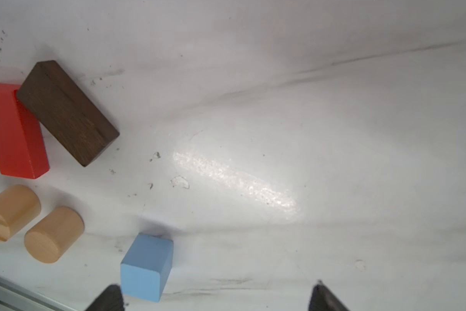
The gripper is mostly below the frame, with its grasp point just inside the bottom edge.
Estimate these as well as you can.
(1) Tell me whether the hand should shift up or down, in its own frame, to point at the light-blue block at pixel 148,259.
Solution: down
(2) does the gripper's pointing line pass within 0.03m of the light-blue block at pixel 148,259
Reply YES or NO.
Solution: NO
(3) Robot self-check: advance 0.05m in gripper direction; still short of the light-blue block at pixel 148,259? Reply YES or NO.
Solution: YES
